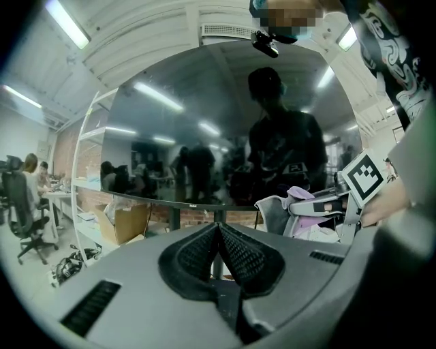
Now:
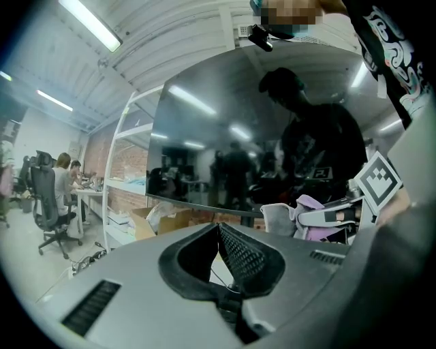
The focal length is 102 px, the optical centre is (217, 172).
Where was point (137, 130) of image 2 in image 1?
[98, 132]
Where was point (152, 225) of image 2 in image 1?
[109, 218]
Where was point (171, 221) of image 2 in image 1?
[127, 214]
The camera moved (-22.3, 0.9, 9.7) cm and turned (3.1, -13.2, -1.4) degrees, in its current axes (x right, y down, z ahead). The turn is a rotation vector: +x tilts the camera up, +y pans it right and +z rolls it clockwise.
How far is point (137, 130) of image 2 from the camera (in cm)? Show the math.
Match in image 1: (98, 132)
Lens distortion: too large to triangulate
Depth by eye ~ 65.1 cm
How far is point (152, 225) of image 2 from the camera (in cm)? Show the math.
Match in image 1: (109, 218)
Lens distortion: too large to triangulate
Depth by eye ~ 48.9 cm
